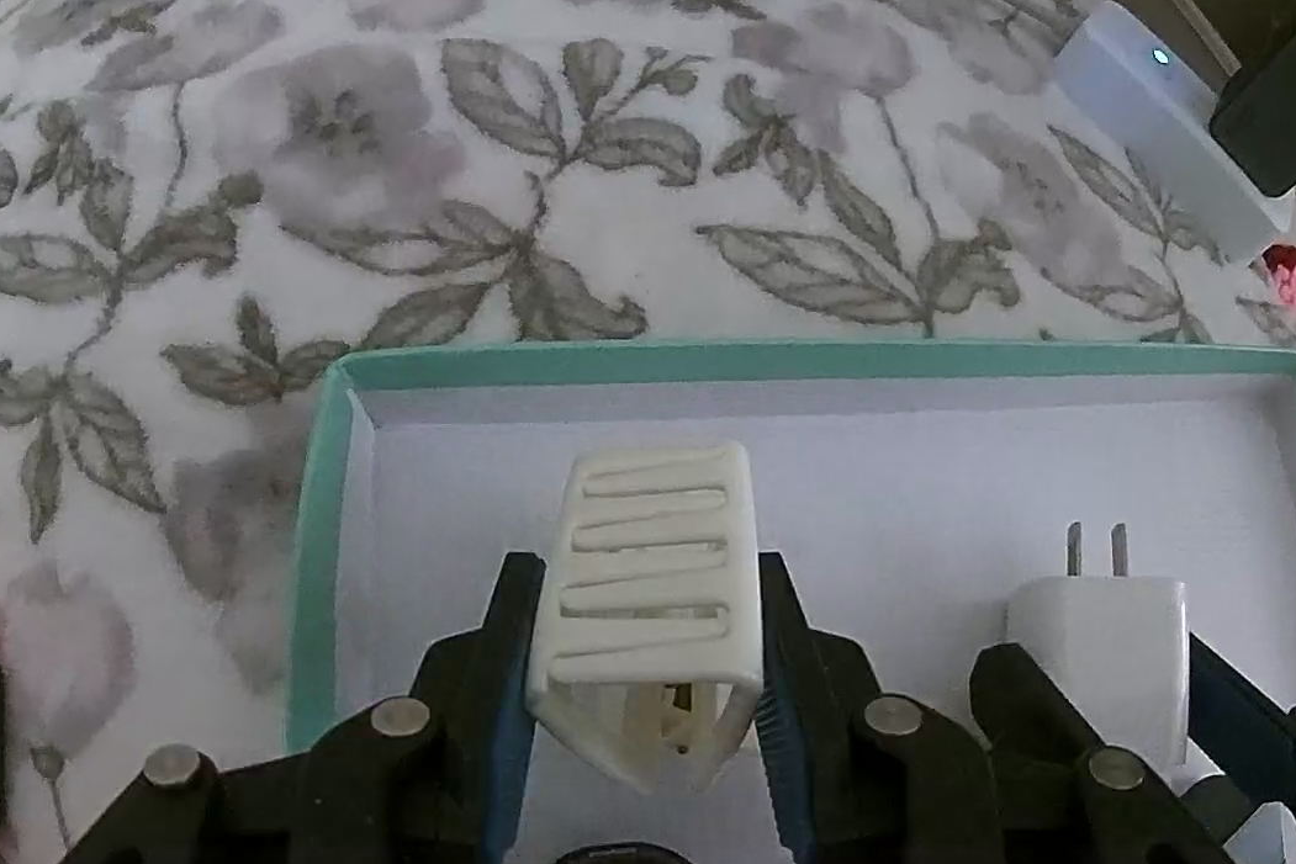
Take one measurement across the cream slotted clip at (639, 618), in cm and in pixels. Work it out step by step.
True span ≈ 3.0 cm
Edge pixels: (535, 624), (760, 613)
Apparent span = √((760 − 535)² + (624 − 613)²) = 225 px
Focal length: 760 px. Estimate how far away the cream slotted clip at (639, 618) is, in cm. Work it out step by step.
Distance from the camera = focal length × true span / apparent span = 760 × 3.0 / 225 = 10.1 cm
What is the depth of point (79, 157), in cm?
18.0
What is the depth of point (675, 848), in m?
0.13
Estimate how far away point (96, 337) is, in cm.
16.1
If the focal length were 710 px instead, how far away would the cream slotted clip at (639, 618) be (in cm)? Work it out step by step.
Distance from the camera = focal length × true span / apparent span = 710 × 3.0 / 225 = 9.5 cm
